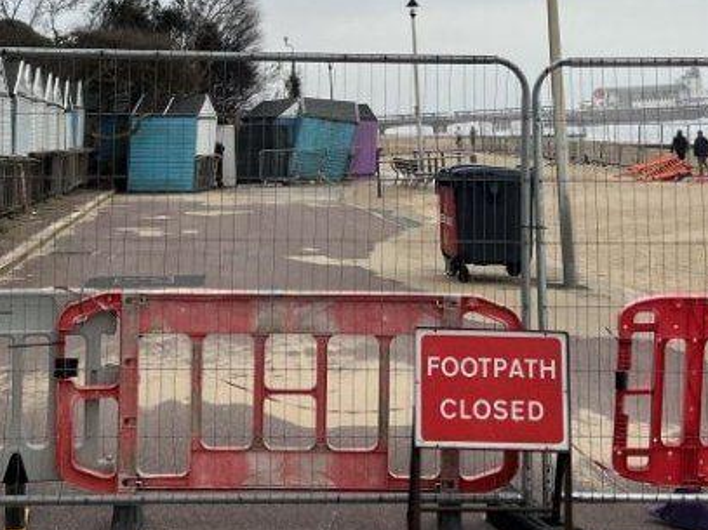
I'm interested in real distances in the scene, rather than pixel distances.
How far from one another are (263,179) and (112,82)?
128 cm

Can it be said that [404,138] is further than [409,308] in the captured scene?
Yes

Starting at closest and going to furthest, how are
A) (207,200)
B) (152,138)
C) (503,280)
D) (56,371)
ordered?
1. (56,371)
2. (207,200)
3. (503,280)
4. (152,138)

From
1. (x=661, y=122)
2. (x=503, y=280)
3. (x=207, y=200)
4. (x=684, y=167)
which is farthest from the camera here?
(x=503, y=280)

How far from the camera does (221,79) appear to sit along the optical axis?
14.3 meters

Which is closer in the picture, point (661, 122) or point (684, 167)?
point (661, 122)

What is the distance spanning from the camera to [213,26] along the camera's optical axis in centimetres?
6788

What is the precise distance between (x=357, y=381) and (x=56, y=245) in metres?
10.3

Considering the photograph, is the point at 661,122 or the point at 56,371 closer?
the point at 56,371

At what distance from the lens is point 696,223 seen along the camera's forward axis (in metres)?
20.4

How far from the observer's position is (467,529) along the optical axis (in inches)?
203

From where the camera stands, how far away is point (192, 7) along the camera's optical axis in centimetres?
6910

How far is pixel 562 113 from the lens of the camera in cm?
1190

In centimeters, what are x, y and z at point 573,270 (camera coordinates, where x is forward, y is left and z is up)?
(1245, -265, -4)

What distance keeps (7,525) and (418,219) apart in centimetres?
1881

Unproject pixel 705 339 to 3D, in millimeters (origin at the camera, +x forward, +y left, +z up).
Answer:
(5191, -1741, -363)

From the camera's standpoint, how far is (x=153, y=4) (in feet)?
229

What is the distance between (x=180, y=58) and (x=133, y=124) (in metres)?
2.38

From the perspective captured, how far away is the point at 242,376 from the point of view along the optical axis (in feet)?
26.6

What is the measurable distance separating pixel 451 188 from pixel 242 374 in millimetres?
6476

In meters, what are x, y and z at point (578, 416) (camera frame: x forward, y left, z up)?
(7.23, -1.55, -1.05)

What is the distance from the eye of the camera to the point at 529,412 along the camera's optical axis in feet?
15.7

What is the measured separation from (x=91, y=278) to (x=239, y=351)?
3758 mm
